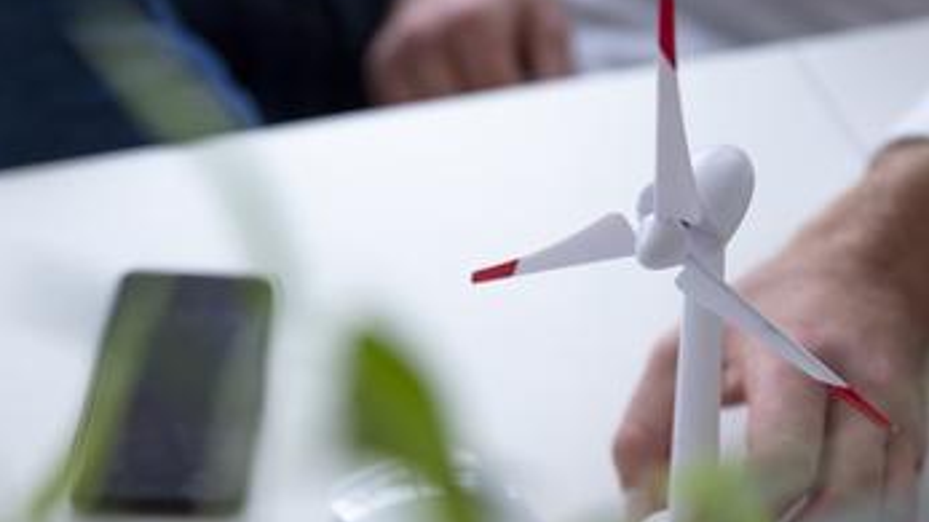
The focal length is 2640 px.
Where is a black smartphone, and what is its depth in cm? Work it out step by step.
Pixel: (175, 397)
Opposite edges: (135, 512), (215, 277)
Apparent size = √((215 − 135)² + (512 − 277)²) = 248 px
Real size ≈ 10.2 cm
Distance = focal length × real size / apparent size = 2640 × 10.2 / 248 = 108.6 cm
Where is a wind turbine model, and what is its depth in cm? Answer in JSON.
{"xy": [708, 303], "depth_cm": 90.9}
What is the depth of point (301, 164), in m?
1.197
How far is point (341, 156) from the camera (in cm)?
120.2
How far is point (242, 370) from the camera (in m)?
1.106
